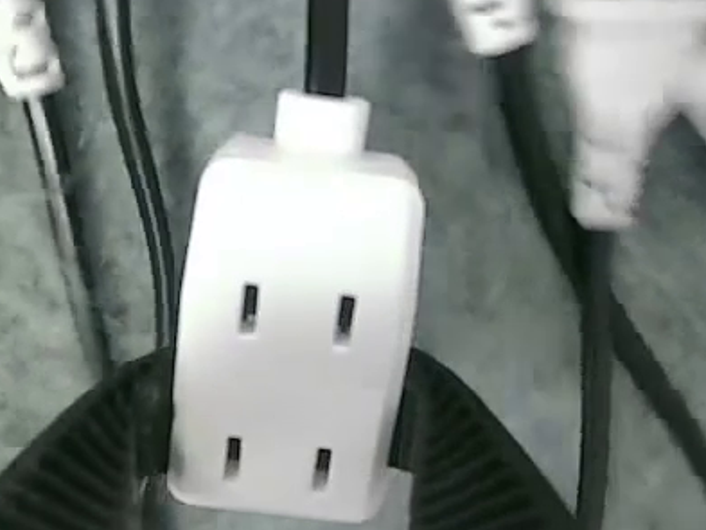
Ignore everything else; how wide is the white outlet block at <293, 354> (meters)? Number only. 0.032
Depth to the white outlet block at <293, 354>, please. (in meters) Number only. 0.113
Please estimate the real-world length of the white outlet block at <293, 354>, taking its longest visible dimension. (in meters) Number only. 0.060
